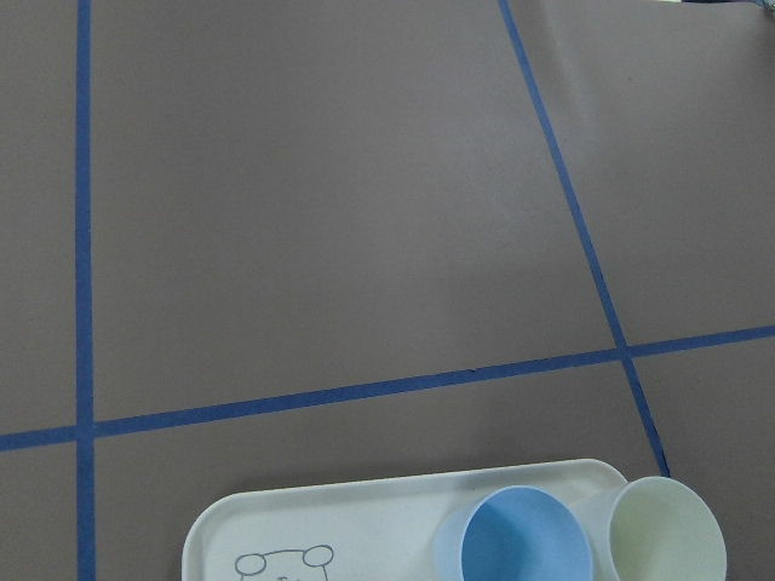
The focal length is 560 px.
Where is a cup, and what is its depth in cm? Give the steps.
Location: (517, 535)
Edges: (436, 533), (584, 533)
Apparent size = 584 - 436 = 148 px
Real size ~ 9.1 cm
Depth = focal length * real size / apparent size = 560 * 9.1 / 148 = 34.4 cm
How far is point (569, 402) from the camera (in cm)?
43.3
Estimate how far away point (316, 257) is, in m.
0.43
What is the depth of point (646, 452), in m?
0.43
